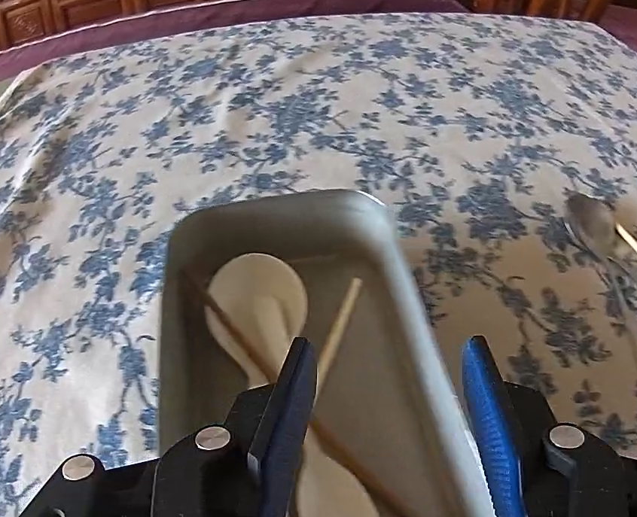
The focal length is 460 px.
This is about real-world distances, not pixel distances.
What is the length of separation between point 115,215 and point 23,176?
0.14 m

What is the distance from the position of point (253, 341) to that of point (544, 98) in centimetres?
41.1

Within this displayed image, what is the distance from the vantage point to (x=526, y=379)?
0.757 ft

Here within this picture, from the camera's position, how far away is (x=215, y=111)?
43.9 cm

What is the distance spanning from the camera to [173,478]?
0.07 metres

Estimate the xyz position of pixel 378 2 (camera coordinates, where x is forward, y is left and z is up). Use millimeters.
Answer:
(984, -126, 613)

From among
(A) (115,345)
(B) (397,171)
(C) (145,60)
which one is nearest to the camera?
(A) (115,345)

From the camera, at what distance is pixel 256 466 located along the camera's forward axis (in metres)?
0.08

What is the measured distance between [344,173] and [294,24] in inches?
14.30

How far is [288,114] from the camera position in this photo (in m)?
0.43

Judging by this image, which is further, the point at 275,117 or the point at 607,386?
the point at 275,117

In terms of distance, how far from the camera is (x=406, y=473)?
204 millimetres

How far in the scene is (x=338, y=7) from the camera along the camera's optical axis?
3.190 feet

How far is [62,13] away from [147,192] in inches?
45.32

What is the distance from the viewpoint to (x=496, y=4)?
0.88 meters

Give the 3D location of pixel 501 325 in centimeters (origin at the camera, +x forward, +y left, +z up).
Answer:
(25.7, -10.7, -4.1)

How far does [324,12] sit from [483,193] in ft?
2.65

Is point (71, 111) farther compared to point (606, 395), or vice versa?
point (71, 111)

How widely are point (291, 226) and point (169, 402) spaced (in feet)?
0.42

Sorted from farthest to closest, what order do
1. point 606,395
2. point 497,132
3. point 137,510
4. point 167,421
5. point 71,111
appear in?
1. point 71,111
2. point 497,132
3. point 606,395
4. point 167,421
5. point 137,510

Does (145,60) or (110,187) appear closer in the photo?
(110,187)

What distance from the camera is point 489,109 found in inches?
16.75

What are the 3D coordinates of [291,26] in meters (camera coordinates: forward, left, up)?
(0.597, 0.048, 0.325)
